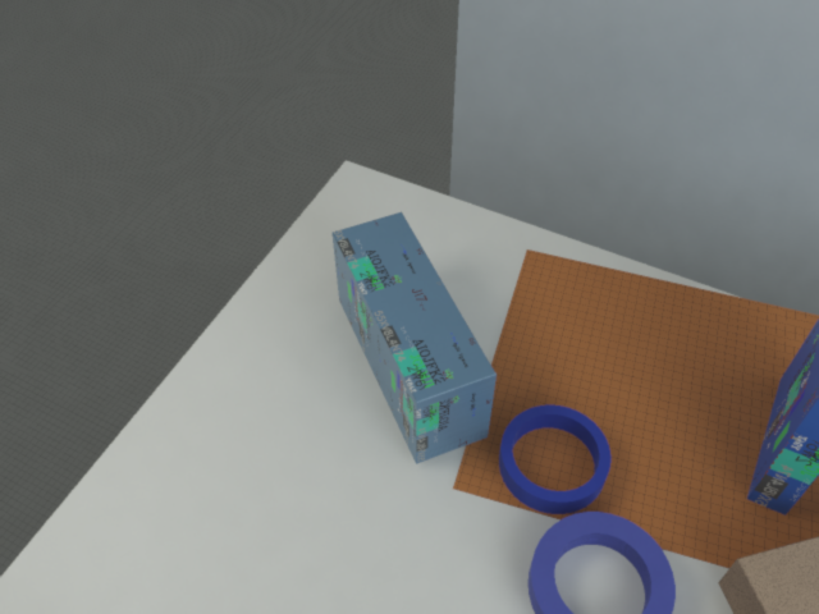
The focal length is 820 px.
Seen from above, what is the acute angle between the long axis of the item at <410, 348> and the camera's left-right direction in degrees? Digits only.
67
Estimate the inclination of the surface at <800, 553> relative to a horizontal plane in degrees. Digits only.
0
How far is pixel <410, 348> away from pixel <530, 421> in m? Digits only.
0.140
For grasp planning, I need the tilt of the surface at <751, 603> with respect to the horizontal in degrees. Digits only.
89
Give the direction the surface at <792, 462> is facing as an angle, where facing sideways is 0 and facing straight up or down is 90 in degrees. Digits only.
0
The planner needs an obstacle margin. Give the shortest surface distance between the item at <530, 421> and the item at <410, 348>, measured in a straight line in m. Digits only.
0.015
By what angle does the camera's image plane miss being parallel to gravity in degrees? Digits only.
51
